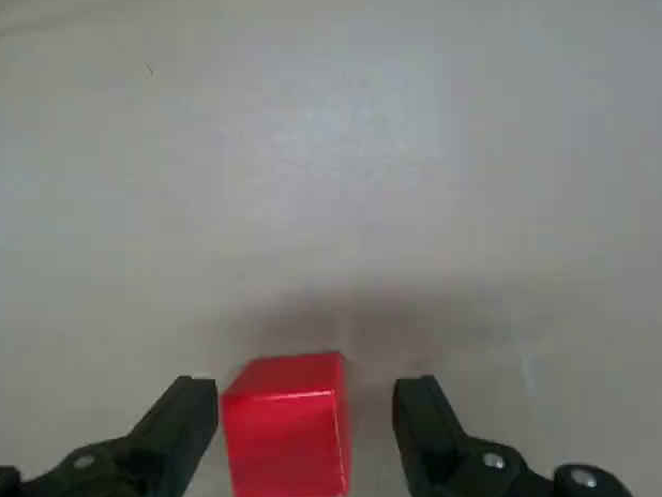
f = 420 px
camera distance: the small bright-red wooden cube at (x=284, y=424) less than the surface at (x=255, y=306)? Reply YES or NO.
YES
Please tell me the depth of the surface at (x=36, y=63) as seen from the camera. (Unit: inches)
8.7 in.
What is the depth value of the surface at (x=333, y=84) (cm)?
20.9 cm.
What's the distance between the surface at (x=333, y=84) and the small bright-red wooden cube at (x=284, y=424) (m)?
Around 0.161 m, point to point.
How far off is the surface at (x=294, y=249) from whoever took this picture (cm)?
Roughly 21.4 cm.
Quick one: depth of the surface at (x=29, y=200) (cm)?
Depth: 22.3 cm.
